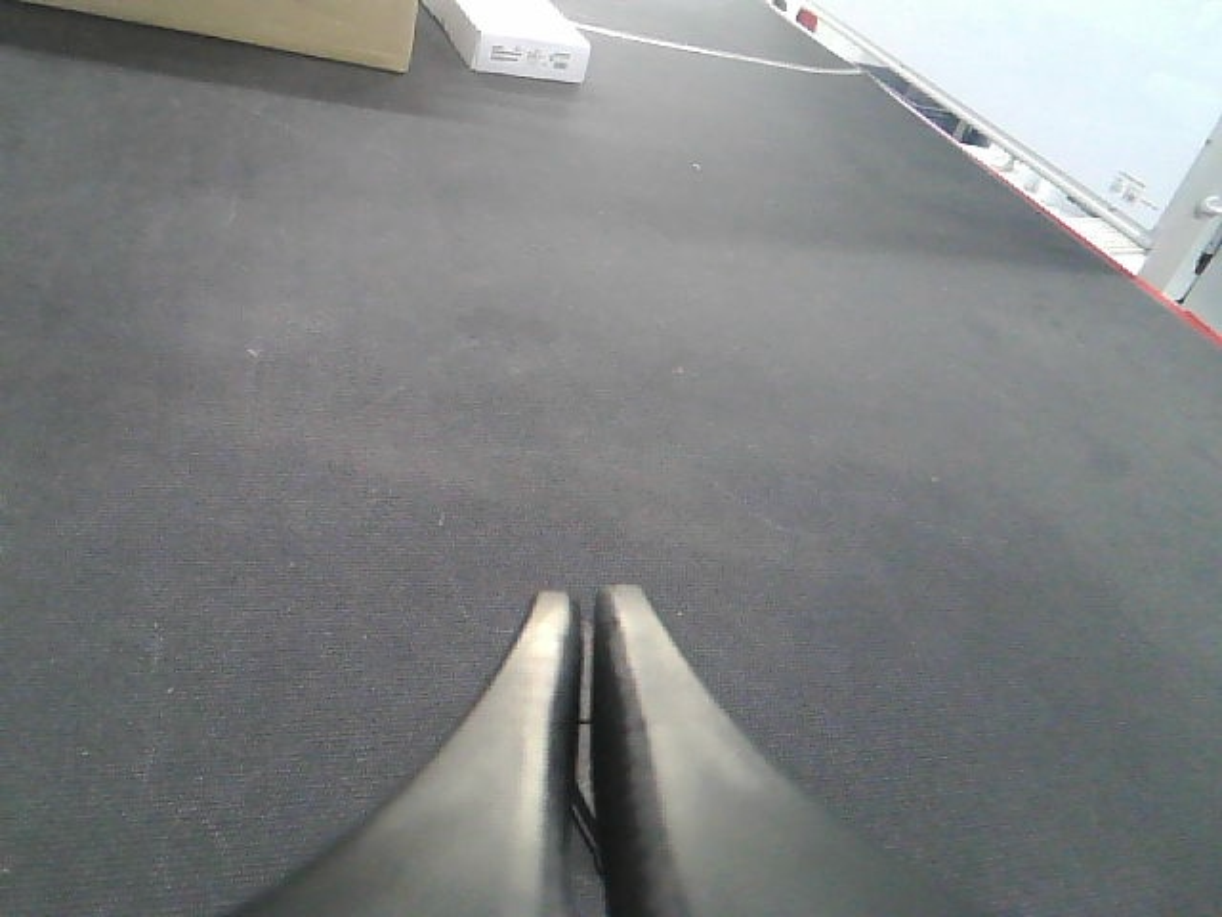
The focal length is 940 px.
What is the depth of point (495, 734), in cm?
8.2
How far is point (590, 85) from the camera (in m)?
1.124
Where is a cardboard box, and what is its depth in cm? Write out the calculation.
Position in the image: (503, 37)
Opposite edges: (451, 41), (587, 41)
Span in the image = 587 - 451 = 136 px
Physical span ≈ 15.6 cm
Distance from the camera = focal length * physical span / span in the image = 940 * 15.6 / 136 = 107.8 cm
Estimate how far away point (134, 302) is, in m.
0.557
